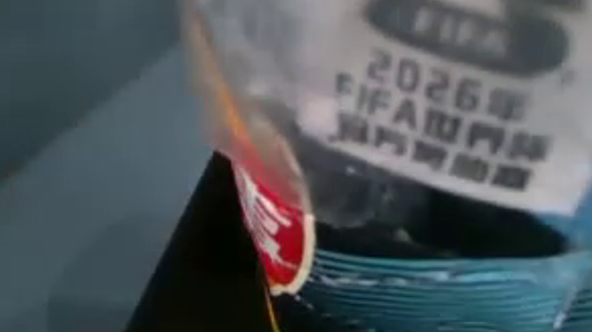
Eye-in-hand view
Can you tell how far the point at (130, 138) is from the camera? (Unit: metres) Roughly 0.309 m.
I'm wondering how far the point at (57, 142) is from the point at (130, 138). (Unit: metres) Roughly 0.032 m.
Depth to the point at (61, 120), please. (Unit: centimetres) Roughly 31.2 cm.
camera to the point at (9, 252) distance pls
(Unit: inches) Roughly 10.5 in.
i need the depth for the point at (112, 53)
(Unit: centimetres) Roughly 34.4 cm.
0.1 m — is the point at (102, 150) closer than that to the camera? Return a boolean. False
